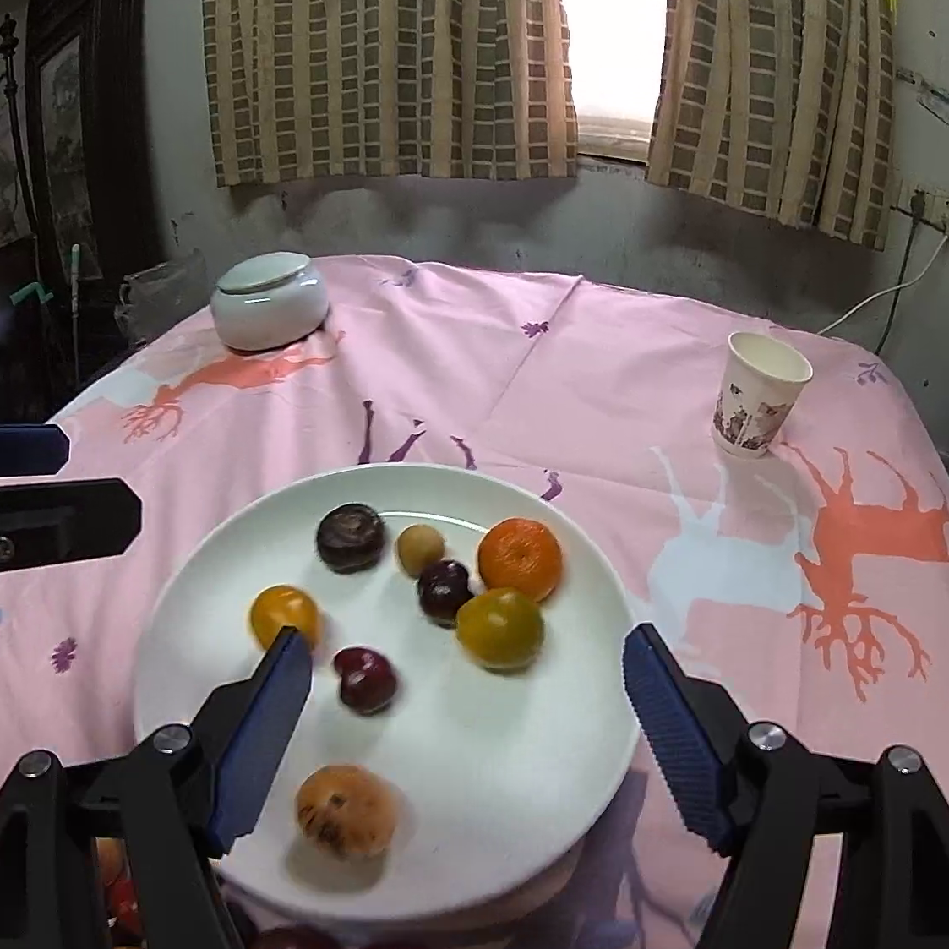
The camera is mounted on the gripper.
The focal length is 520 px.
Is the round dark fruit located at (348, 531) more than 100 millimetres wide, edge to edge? Nope.
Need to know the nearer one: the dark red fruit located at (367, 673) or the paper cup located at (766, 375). The dark red fruit, it seems.
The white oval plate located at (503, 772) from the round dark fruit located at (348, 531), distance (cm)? Straight line: 15.8 centimetres.
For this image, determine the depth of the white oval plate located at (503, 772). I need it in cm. Estimated at 21.5 centimetres.
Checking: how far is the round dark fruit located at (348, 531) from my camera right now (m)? The camera is 0.295 metres from the round dark fruit located at (348, 531).
